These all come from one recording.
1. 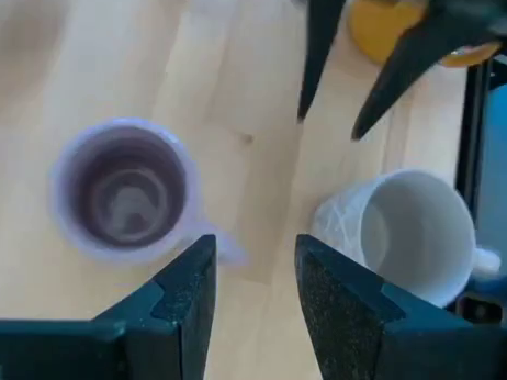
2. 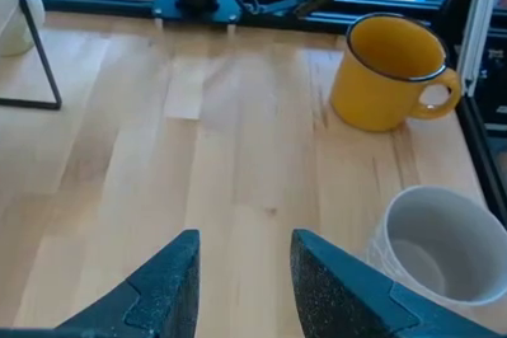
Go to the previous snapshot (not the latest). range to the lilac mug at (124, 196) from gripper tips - 20 cm.
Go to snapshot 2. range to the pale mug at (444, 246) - 38 cm.
